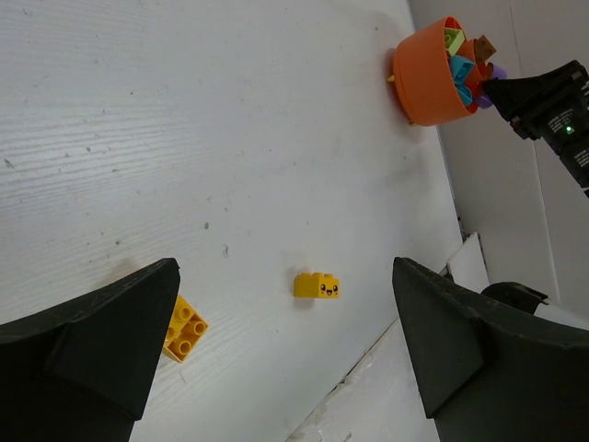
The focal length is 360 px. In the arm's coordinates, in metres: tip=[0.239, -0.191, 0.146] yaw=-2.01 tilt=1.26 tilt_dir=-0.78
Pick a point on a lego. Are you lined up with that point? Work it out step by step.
Lego: pixel (187, 327)
Going straight down, the gripper lands at: (140, 282)
Offset right in the picture: about 0.028 m
Offset up in the picture: about -0.030 m
Picture right, in the arm's axes = (cos(yaw), sin(yaw)) = (cos(-2.01), sin(-2.01)) = (-0.425, -0.905)
Picture up, in the arm's axes = (-sin(yaw), cos(yaw)) = (0.905, -0.425)
Move = offset right * picture right + offset up * picture up = 0.028 * (-0.425, -0.905) + (-0.030) * (0.905, -0.425) = (-0.039, -0.013) m
Target = tip + move = (0.239, -0.191) + (-0.039, -0.013) = (0.200, -0.204) m
Distance to move = sqrt((-0.039)^2 + (-0.013)^2) = 0.041 m
Lined up (within 0.02 m)? 0.041 >= 0.02, so no
